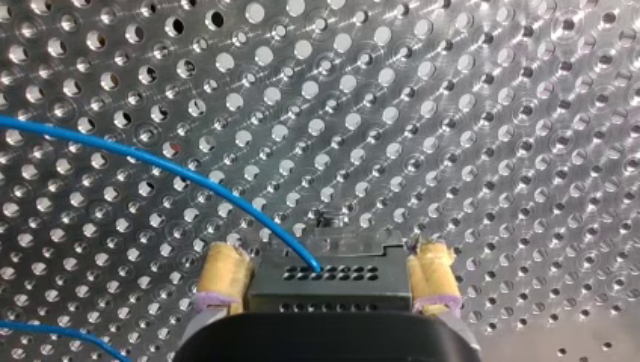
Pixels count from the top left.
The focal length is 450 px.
Let me know the depth of the connector at pixel <328, 281>. (Unit: cm) Reply in plain English.
Answer:
Around 10.0 cm.
Compare point <62, 159> with point <329, 288>: which one is closer to the camera? Reply in plain English.
Answer:
That's point <329, 288>.
Kindly provide the distance between the connector at pixel <328, 281> and point <261, 168>. (Unit: cm) Reply in plain English.
Answer:
They're about 15.3 cm apart.
Which one is closer up, point <331, 42> or point <180, 254>? Reply in plain English.
Answer:
Point <331, 42>, by the look of it.
